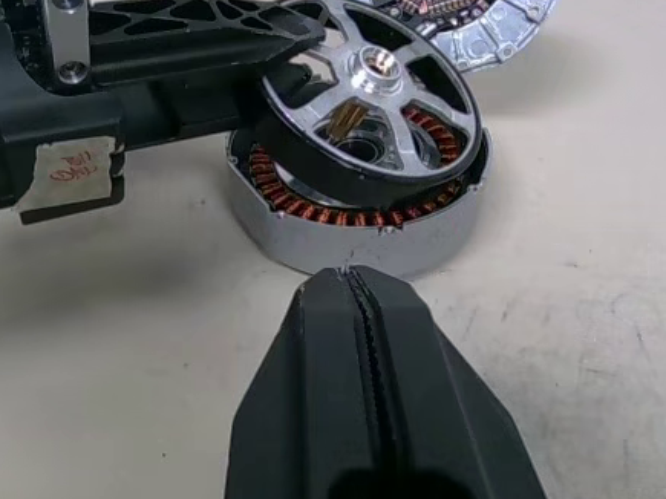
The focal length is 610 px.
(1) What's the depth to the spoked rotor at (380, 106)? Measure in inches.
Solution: ~7.6 inches
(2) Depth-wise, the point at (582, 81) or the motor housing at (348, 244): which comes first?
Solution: The motor housing at (348, 244)
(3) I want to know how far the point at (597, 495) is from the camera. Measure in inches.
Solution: ~6.4 inches
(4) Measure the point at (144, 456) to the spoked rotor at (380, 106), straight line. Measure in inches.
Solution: ~5.0 inches
